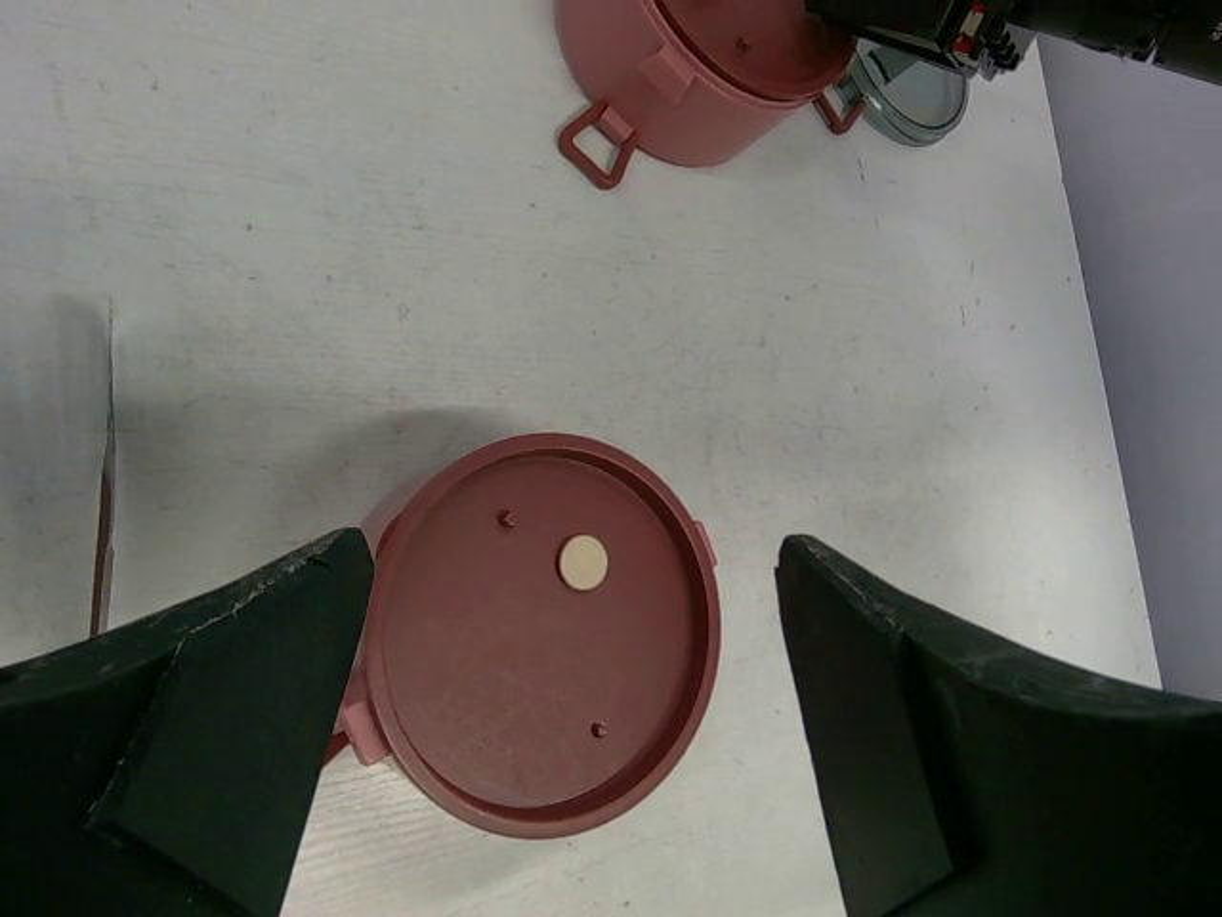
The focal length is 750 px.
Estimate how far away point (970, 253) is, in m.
0.566
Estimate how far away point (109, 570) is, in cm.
26.5
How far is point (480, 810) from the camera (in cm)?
25.0
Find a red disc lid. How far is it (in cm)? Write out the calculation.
Position in the image: (545, 629)
Opposite edges: (512, 833), (573, 437)
Apparent size = sqrt((573 - 512)**2 + (833 - 437)**2) = 401 px
Actual size ~ 14.1 cm
Depth = focal length * actual size / apparent size = 750 * 14.1 / 401 = 26.4 cm
